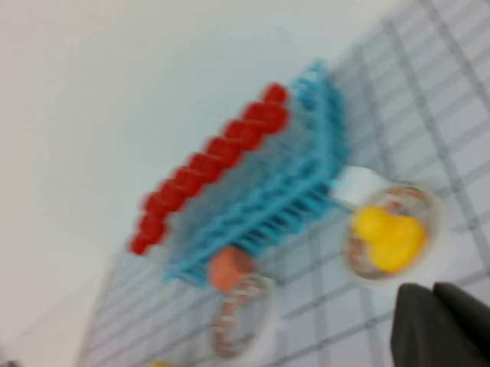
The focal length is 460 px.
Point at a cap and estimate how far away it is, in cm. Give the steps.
Location: (276, 92)
Endpoints: (264, 91), (288, 95)
Span in pixels = √((288 - 264)² + (95 - 91)²) = 24 px
Physical span ≈ 2.4 cm
Distance = focal length × physical span / span in pixels = 460 × 2.4 / 24 = 46.0 cm
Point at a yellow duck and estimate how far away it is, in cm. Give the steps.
Location: (395, 237)
Endpoints: (353, 230), (418, 250)
Span in pixels = √((418 - 353)² + (250 - 230)²) = 68 px
Physical span ≈ 4.8 cm
Distance = focal length × physical span / span in pixels = 460 × 4.8 / 68 = 32.5 cm
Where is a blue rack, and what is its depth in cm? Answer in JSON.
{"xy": [274, 210], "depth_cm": 44.6}
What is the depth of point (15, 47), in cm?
63.9
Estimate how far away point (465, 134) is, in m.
0.377
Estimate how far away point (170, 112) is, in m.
0.688
